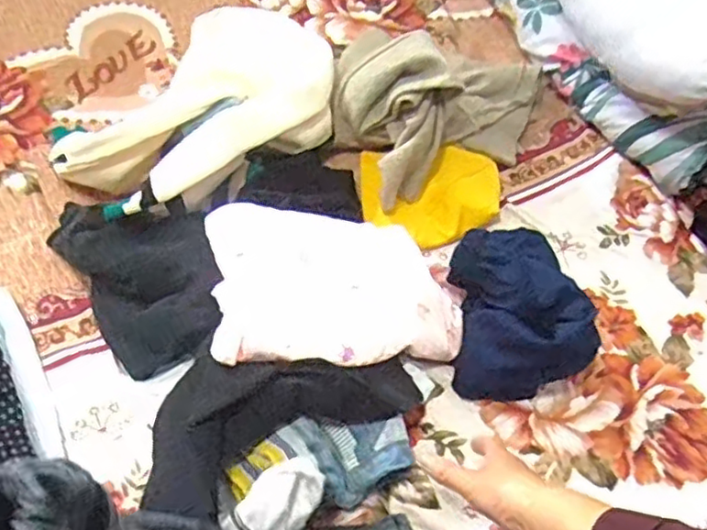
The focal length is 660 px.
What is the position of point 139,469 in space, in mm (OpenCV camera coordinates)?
(-221, 211, 690)

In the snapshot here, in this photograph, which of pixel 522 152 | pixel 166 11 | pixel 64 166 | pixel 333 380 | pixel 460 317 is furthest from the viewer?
pixel 166 11

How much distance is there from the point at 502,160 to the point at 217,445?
1.740 feet

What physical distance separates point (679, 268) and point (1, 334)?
2.680ft

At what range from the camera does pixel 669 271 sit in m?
0.82

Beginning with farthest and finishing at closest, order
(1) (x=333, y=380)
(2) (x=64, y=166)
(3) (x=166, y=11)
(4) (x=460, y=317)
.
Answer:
(3) (x=166, y=11) → (2) (x=64, y=166) → (4) (x=460, y=317) → (1) (x=333, y=380)

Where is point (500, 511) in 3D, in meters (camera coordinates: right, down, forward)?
(0.111, 0.185, 0.490)

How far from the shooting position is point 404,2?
1067mm

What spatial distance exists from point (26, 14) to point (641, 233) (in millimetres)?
964

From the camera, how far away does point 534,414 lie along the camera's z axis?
2.344ft

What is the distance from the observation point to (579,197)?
0.87m

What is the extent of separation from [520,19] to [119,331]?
2.330 ft

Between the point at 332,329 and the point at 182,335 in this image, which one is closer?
the point at 332,329

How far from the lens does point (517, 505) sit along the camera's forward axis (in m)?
0.47

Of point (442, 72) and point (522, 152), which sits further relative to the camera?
point (522, 152)

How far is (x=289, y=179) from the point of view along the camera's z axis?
0.80 m

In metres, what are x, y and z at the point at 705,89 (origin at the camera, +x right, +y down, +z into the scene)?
(0.391, -0.195, 0.712)

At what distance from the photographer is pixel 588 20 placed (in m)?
0.80

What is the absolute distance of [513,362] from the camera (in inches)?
27.88

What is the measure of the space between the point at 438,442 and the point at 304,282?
0.746 ft

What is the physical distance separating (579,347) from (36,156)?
729mm

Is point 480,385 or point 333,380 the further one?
point 480,385

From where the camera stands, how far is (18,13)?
1.03 meters
